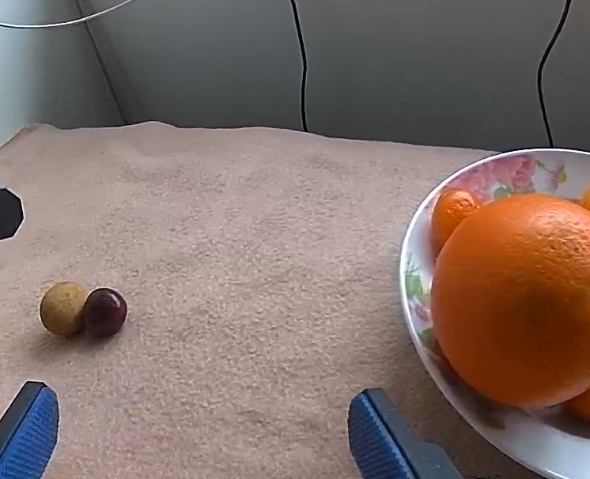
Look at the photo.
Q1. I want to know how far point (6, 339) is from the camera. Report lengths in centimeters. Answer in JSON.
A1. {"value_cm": 23.5}

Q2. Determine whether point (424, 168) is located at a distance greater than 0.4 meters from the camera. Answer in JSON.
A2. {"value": false}

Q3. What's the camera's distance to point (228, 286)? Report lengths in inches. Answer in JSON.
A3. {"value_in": 9.5}

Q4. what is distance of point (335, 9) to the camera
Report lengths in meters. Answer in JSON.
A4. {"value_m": 0.402}

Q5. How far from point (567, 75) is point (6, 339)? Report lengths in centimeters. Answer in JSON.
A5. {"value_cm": 46.7}

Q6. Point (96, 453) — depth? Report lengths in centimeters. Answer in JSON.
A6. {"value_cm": 17.7}

